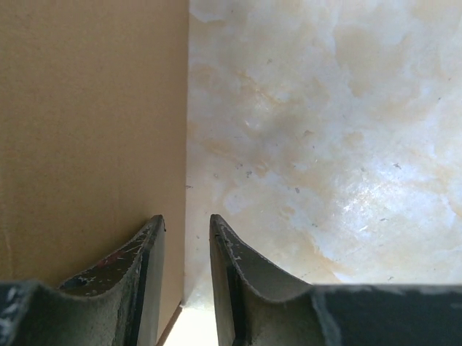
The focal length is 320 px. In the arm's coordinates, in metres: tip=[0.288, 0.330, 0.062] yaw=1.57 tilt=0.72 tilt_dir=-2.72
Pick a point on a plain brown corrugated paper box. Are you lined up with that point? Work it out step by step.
Plain brown corrugated paper box: pixel (37, 85)
Where the gripper would land, going straight down: (213, 194)
Offset right in the image ≈ -0.015 m
Offset up in the image ≈ 0.057 m
Image right, in the arm's axes = (cos(yaw), sin(yaw)) = (cos(1.57), sin(1.57)) = (0.001, 1.000)
Image up, in the arm's axes = (-sin(yaw), cos(yaw)) = (-1.000, 0.001)
Move = offset right * image right + offset up * image up = -0.015 * (0.001, 1.000) + 0.057 * (-1.000, 0.001) = (-0.057, -0.015) m
Target = tip + move = (0.288, 0.330) + (-0.057, -0.015) = (0.231, 0.315) m
Length of the move = sqrt((-0.057)^2 + (-0.015)^2) = 0.059 m
Lined up (within 0.02 m)? 0.059 >= 0.02, so no
